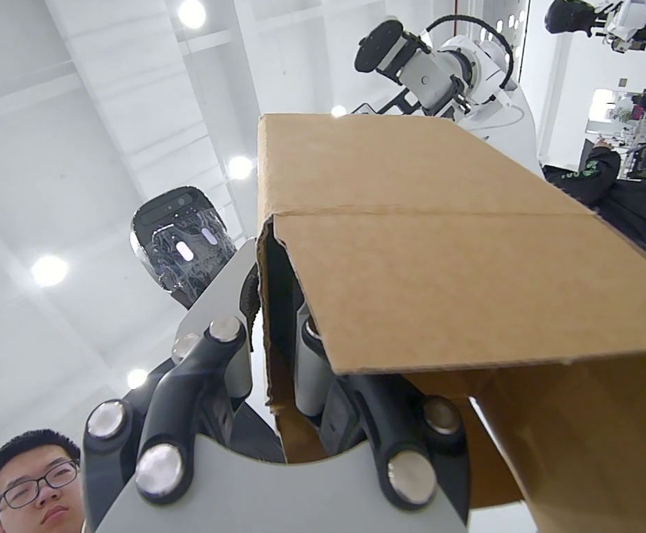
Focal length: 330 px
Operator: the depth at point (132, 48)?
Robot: 268 cm
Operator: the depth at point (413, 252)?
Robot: 9 cm
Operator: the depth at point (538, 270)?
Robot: 9 cm
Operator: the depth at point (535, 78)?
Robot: 569 cm
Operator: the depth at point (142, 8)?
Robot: 267 cm
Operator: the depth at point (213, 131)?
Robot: 366 cm
